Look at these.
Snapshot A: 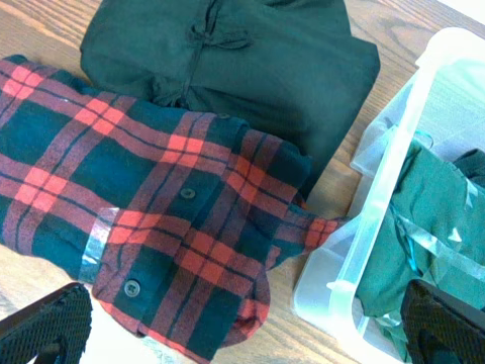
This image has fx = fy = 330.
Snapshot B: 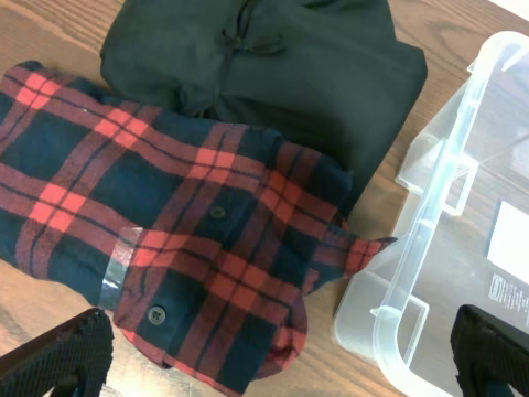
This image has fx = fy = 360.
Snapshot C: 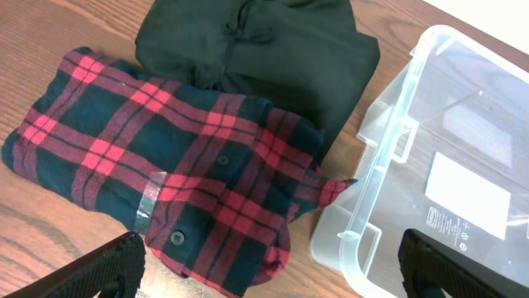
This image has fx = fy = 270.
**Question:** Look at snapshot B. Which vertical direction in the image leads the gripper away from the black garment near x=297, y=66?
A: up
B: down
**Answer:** B

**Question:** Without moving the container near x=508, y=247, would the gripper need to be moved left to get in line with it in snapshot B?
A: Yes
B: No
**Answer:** B

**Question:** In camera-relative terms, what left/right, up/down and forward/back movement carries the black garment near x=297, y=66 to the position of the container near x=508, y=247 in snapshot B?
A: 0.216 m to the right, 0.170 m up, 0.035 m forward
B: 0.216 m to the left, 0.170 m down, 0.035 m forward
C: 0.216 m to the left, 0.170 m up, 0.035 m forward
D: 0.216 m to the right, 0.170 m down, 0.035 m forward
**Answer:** D

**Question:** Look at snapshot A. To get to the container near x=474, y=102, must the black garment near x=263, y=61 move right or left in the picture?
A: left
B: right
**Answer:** B

